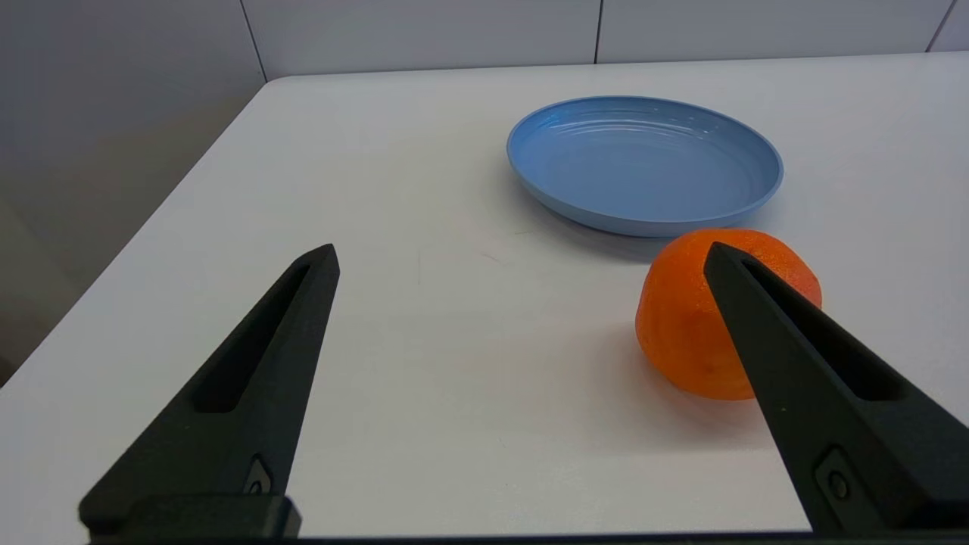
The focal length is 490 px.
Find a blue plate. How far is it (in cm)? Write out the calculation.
Position in the image: (761, 194)
Opposite edges: (509, 160), (782, 173)
Apparent span = √((782 − 509)² + (173 − 160)²) = 273 px
True span ≈ 19.2 cm
Depth = focal length × true span ÷ apparent span = 490 × 19.2 ÷ 273 = 34.5 cm
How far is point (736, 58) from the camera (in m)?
0.59
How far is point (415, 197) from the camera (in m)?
0.38
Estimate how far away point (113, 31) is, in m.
0.56
